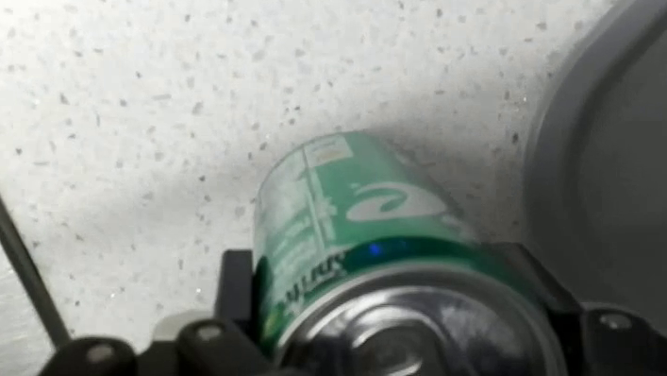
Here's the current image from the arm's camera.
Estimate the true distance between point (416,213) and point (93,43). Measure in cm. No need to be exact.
13 cm.

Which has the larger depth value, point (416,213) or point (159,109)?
Point (159,109).

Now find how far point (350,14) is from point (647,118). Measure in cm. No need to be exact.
10 cm.

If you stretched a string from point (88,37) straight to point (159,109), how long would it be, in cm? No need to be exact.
3 cm.

